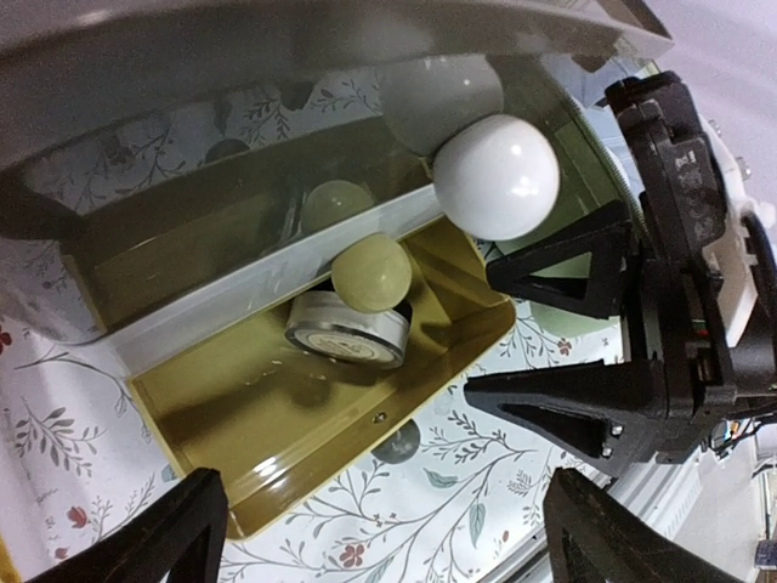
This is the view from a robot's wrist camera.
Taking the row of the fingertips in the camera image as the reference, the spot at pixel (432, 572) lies below it.
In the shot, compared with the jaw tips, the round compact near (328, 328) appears higher.
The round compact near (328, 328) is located 9.7 cm from the end effector's fingertips.
